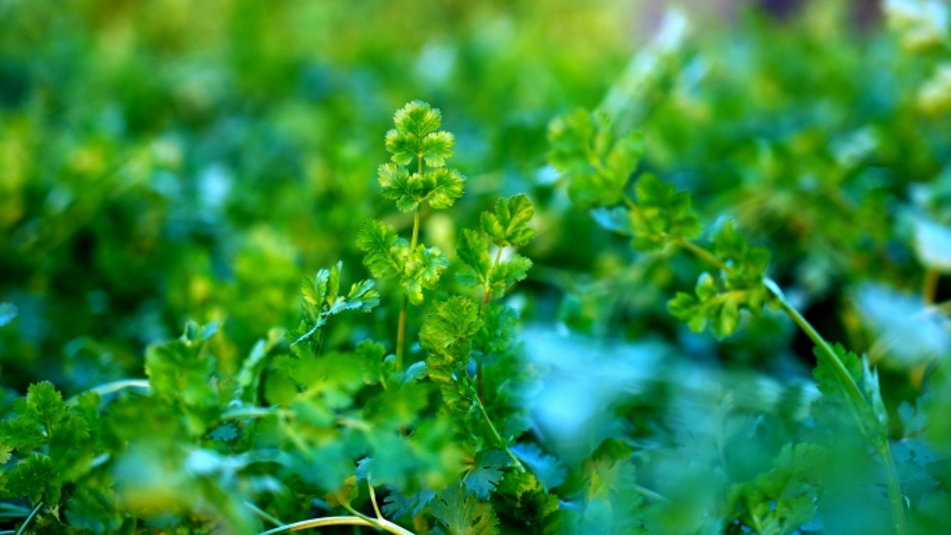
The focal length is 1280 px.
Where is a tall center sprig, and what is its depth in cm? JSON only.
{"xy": [410, 198], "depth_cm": 44.5}
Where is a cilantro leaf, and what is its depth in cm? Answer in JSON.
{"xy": [592, 157], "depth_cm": 53.2}
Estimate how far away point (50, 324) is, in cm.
65.5
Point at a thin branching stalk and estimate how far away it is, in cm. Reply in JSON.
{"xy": [405, 292], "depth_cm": 44.5}
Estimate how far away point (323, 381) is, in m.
0.410
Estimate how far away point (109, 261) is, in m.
0.709
